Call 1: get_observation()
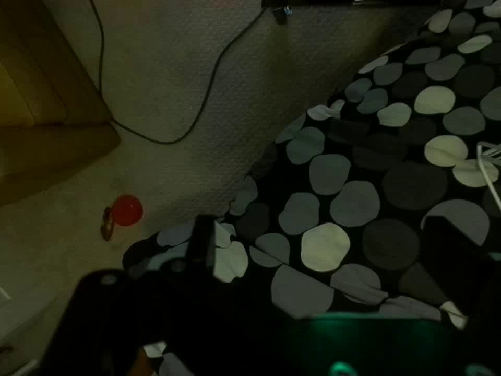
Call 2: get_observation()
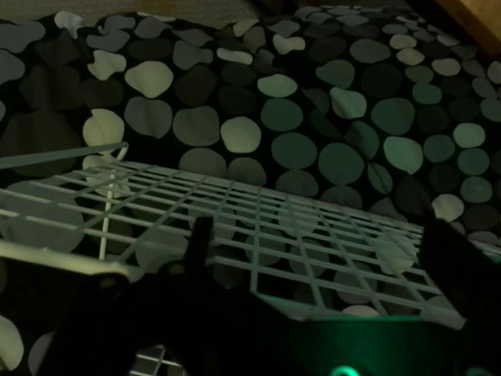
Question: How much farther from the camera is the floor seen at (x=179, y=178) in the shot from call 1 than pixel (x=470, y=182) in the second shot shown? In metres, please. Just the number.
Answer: 1.00

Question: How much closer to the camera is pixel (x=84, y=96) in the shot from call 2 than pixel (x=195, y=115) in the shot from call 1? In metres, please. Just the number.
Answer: 0.91

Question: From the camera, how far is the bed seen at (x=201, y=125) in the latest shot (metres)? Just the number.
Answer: 0.41

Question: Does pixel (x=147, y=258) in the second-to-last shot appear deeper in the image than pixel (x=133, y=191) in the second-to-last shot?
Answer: No.

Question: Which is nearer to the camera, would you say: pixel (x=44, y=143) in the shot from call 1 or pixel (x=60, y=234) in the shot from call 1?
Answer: pixel (x=44, y=143) in the shot from call 1

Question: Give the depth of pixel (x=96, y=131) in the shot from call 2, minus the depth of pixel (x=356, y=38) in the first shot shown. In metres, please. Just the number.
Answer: -0.80

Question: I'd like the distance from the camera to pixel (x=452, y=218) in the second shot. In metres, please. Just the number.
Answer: 0.40

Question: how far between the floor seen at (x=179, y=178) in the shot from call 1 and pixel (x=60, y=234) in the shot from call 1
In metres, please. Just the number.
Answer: 0.58

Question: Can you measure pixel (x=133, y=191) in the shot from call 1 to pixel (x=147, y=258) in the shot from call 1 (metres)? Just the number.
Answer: 0.65

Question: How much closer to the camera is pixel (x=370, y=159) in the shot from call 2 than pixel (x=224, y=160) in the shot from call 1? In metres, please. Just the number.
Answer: 0.96

